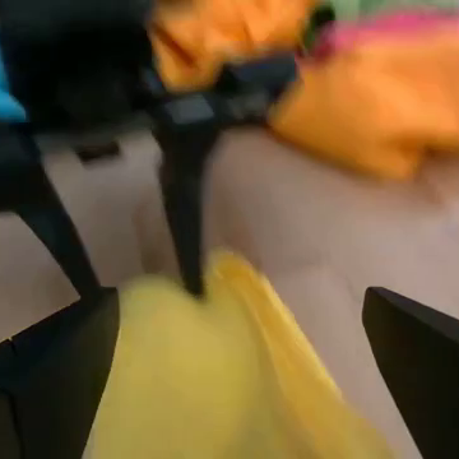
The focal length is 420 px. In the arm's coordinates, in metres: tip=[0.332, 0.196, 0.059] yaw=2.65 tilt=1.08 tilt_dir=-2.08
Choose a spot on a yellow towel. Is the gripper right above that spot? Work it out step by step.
Yellow towel: at (213, 370)
Where the gripper would land: (234, 395)
Error right in the image: about -0.008 m
Error up in the image: about 0.009 m
Image right, in the arm's axes = (cos(yaw), sin(yaw)) = (cos(2.65), sin(2.65)) = (-0.882, 0.472)
Image up, in the arm's axes = (-sin(yaw), cos(yaw)) = (-0.472, -0.882)
Move = error right * image right + error up * image up = -0.008 * (-0.882, 0.472) + 0.009 * (-0.472, -0.882) = (0.003, -0.012) m
Goal = tip + move = (0.332, 0.196) + (0.003, -0.012) = (0.335, 0.184) m
Length of the move = sqrt(0.003^2 + (-0.012)^2) = 0.012 m
Lined up (within 0.02 m)? 0.012 < 0.02, so yes
